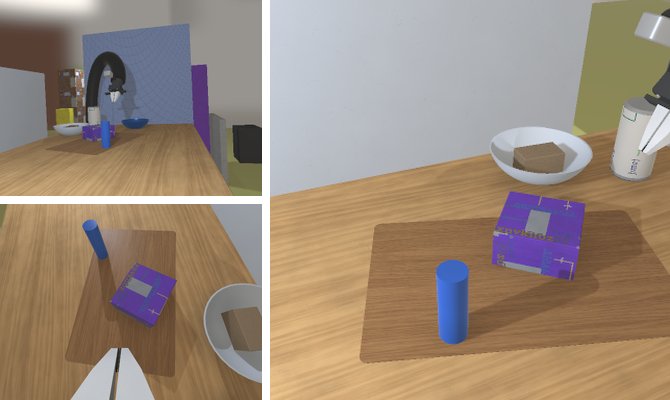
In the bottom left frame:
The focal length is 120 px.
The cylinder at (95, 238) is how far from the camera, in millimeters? 252 millimeters.
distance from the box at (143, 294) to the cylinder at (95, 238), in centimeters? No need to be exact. 16 centimeters.
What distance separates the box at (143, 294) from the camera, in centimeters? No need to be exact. 22 centimeters.
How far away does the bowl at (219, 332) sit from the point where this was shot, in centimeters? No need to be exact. 24 centimeters.
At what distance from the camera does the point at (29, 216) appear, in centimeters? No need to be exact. 39 centimeters.
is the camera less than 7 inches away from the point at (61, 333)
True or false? False.
